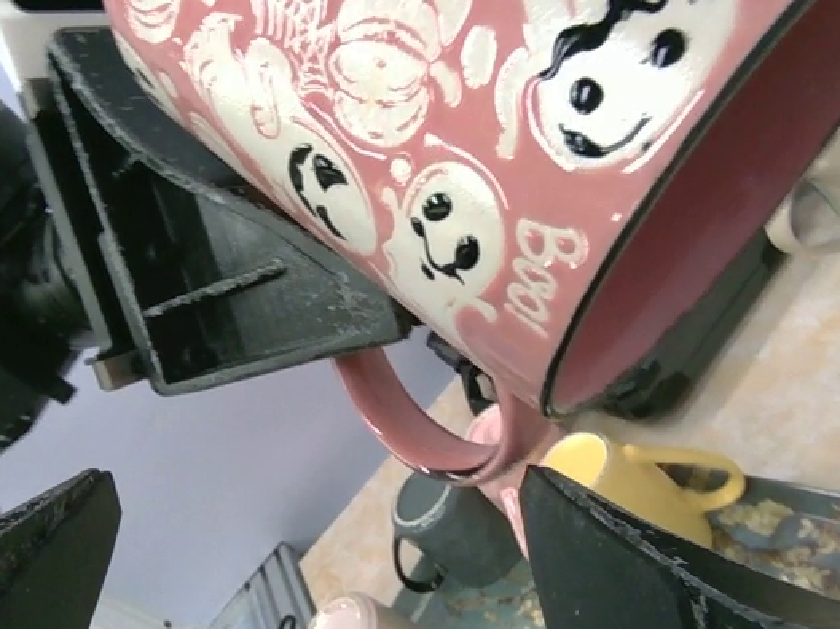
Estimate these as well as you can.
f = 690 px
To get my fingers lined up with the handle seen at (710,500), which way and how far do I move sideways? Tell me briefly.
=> Approximately 252 mm right.
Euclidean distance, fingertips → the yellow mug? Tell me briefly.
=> 325 mm in a straight line.
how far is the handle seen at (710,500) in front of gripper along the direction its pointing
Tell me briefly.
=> Looks like 154 mm.
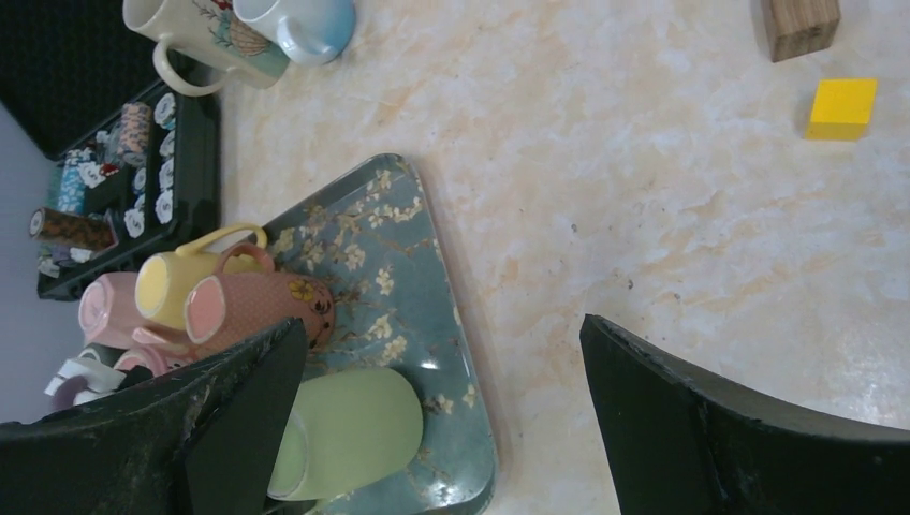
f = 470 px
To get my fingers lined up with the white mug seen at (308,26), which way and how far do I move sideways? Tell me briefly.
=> Approximately 138 mm left.
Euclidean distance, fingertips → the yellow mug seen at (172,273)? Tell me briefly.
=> 342 mm in a straight line.
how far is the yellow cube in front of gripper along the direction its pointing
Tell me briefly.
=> Looks like 147 mm.
